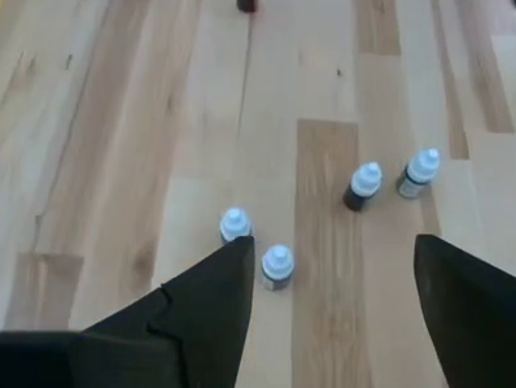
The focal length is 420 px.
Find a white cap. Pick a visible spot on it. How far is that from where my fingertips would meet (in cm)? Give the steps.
Where the fingertips would meet: at (338, 256), depth: about 11.0 cm
White cap: at (278, 258), depth: about 23.0 cm
Ahead = object depth - fingertip depth = 23.0 - 11.0 = 12.0 cm
Right of the fingertips: about -2.2 cm
Down from the fingertips: about 2.2 cm
Distance = sqrt(ahead^2 + right^2 + down^2) = sqrt(12.0^2 + (-2.2)^2 + 2.2^2) = 12.4 cm
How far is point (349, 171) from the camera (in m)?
0.31
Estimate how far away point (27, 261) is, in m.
0.26
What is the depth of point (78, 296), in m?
0.25
